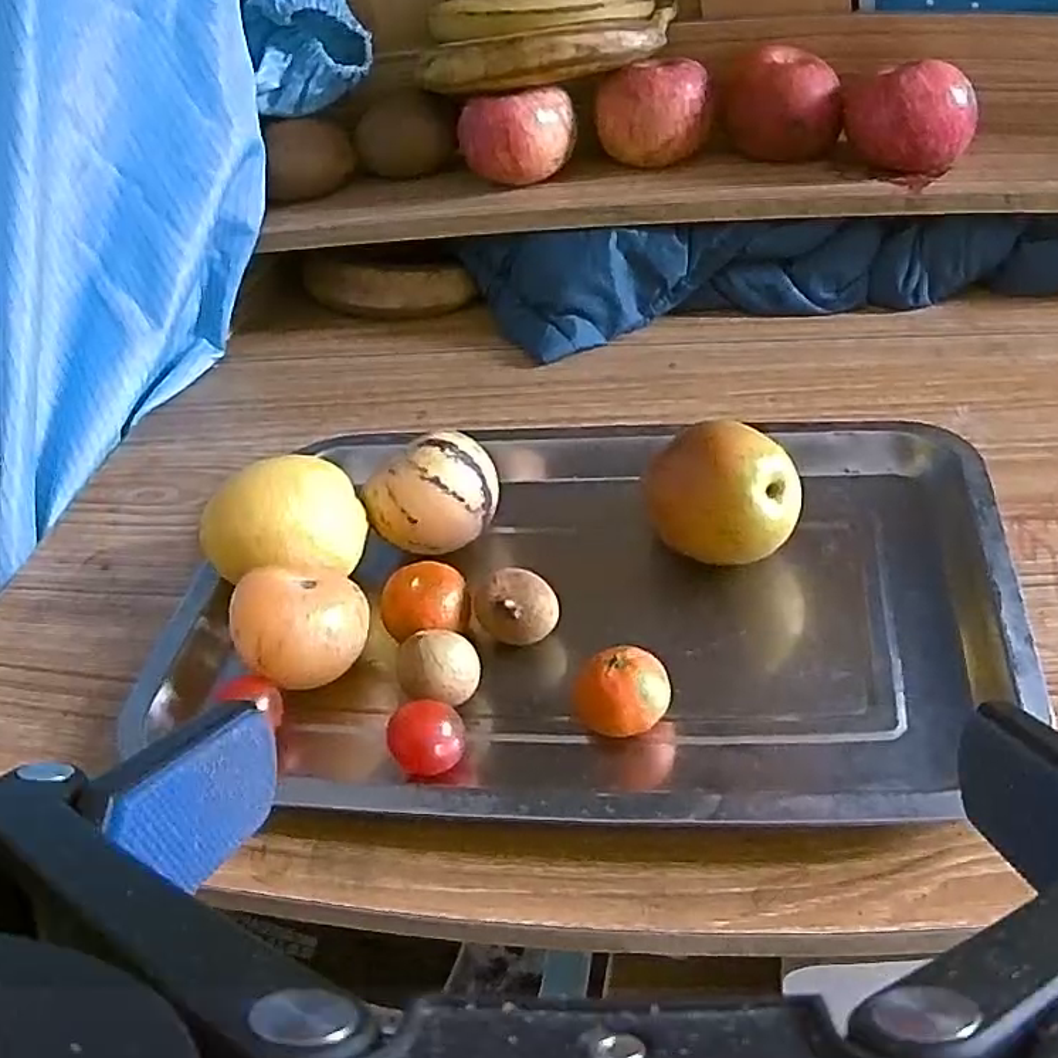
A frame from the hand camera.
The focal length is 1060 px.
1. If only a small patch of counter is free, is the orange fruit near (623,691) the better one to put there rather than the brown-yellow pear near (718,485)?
yes
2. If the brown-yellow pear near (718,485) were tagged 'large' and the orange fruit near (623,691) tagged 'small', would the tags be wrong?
no
